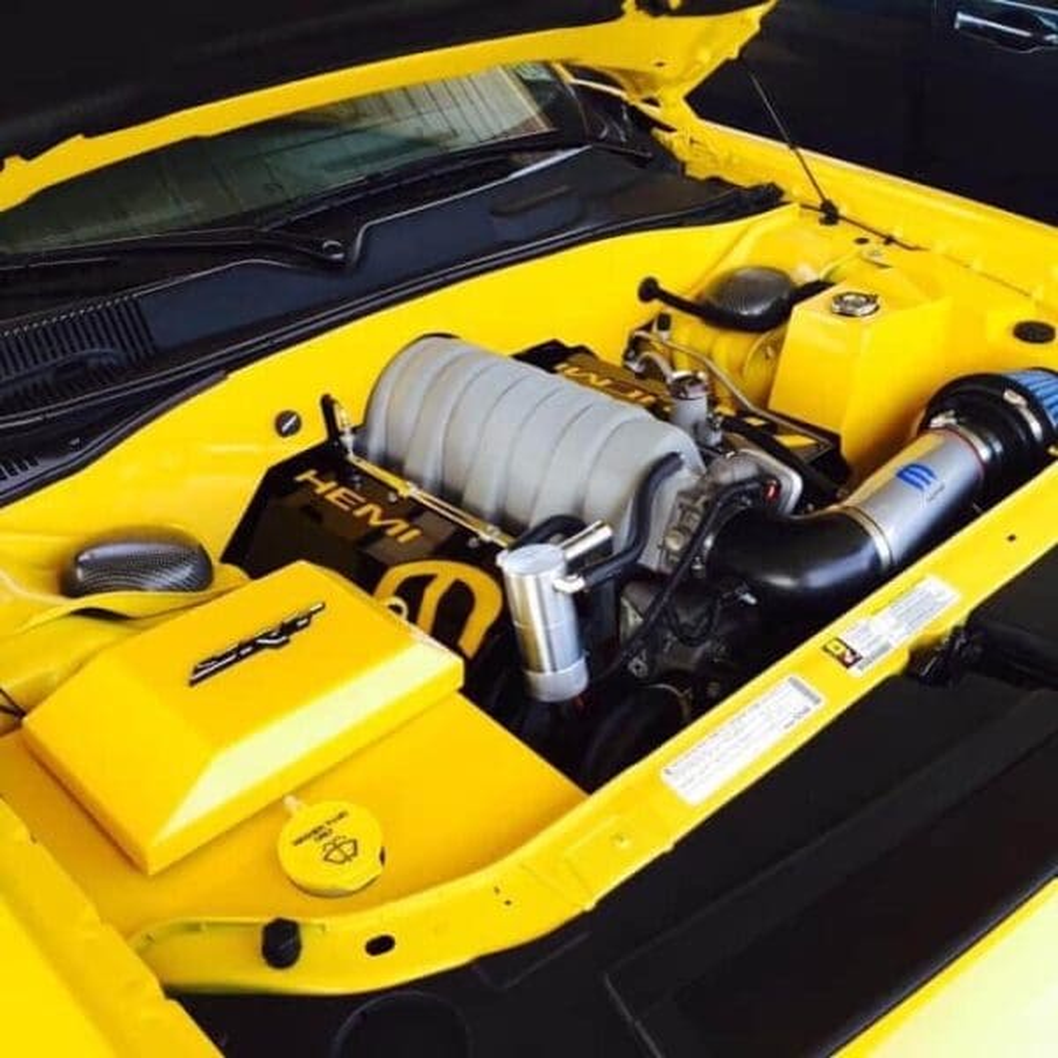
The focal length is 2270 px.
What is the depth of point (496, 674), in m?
2.159
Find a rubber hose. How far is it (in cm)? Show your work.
Position in the image: (635, 526)
Endpoints: (589, 589), (674, 452)
Size in the image = √((674 − 589)² + (589 − 452)²) = 161 px
Real size ≈ 15.3 cm
Distance from the camera = focal length × real size ÷ size in the image = 2270 × 15.3 ÷ 161 = 215.7 cm
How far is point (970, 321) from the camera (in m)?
2.601
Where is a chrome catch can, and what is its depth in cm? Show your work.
Position in the image: (551, 610)
Endpoints: (547, 700), (552, 543)
Size in the image = √((552 − 547)² + (700 − 543)²) = 157 px
Real size ≈ 14.3 cm
Distance from the camera = focal length × real size ÷ size in the image = 2270 × 14.3 ÷ 157 = 206.8 cm
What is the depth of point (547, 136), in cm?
278.5
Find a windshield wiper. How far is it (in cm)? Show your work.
Position in the image: (439, 168)
Endpoints: (253, 217), (648, 150)
Size in the image = √((648 − 253)² + (217 − 150)²) = 401 px
Real size ≈ 47.0 cm
Distance from the camera = focal length × real size ÷ size in the image = 2270 × 47.0 ÷ 401 = 266.1 cm
